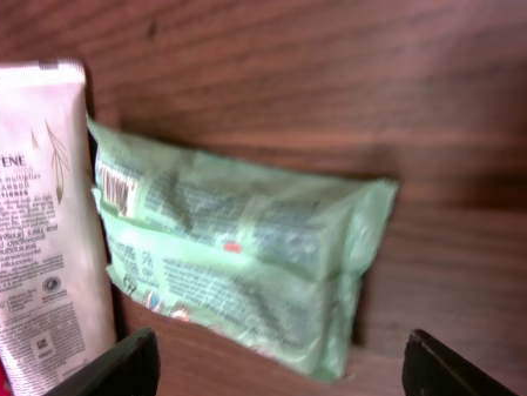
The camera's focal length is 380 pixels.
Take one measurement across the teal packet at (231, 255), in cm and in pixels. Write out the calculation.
True span ≈ 10.6 cm
Opposite edges: (106, 230), (359, 281)
Span in pixels = √((359 − 106)² + (281 − 230)²) = 258 px
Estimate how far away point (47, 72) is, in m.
0.169
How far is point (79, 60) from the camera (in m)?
0.176
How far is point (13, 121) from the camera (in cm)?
16.6
